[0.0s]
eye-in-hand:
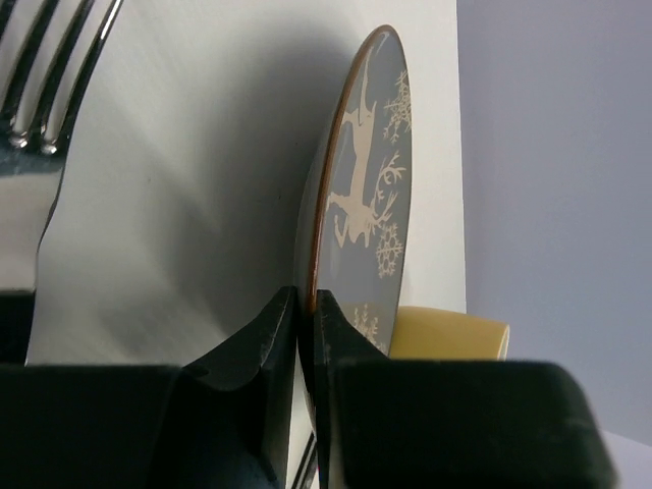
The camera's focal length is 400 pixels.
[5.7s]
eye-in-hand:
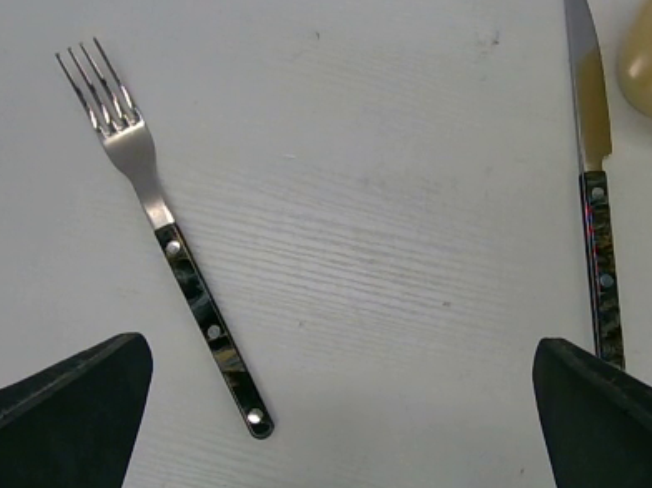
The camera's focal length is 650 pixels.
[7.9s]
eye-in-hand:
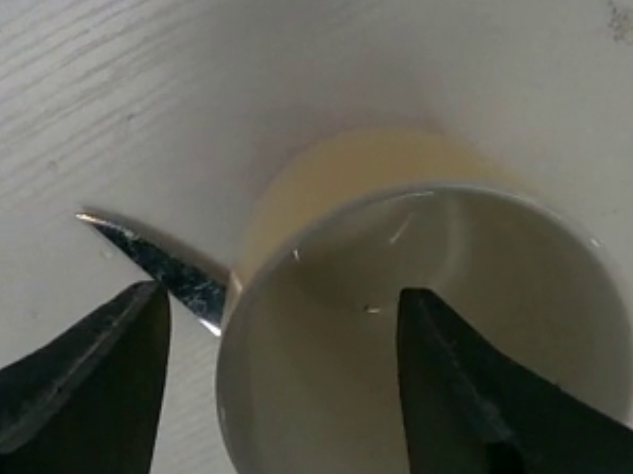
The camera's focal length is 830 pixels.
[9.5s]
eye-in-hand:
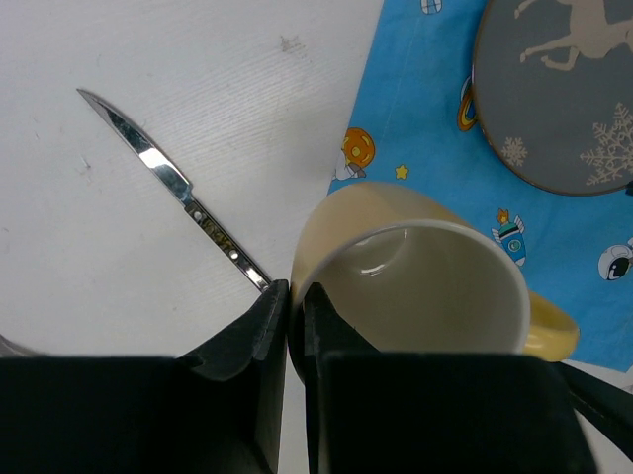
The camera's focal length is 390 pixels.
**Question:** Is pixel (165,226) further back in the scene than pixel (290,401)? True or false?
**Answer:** false

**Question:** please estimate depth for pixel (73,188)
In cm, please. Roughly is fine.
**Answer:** ~32 cm

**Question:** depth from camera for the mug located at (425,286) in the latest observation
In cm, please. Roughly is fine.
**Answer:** ~19 cm

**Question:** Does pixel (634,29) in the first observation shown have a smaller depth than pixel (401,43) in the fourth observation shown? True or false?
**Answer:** false

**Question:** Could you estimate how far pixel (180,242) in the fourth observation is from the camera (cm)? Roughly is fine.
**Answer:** ~34 cm

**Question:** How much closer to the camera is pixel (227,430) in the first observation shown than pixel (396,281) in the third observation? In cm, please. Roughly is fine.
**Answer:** 19 cm

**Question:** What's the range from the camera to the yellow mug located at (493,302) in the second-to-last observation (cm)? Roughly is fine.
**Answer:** ~22 cm

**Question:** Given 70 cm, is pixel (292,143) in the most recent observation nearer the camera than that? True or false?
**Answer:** true

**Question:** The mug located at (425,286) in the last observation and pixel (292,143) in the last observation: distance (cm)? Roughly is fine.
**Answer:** ~18 cm

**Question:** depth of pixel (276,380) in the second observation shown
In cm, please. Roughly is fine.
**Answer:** ~32 cm

